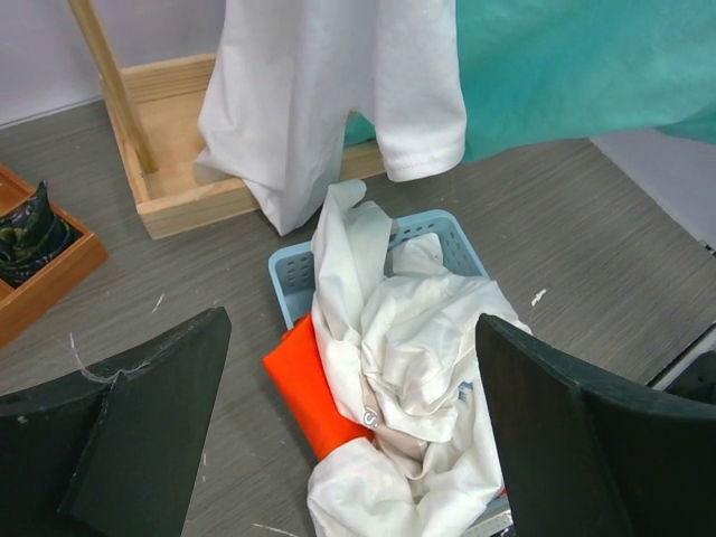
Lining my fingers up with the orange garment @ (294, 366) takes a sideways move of 2.0 inches to the left.
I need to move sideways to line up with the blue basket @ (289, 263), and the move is 2.7 inches to the left.
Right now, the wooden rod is 16.8 inches from the gripper tips.
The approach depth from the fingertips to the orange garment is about 3.3 inches.
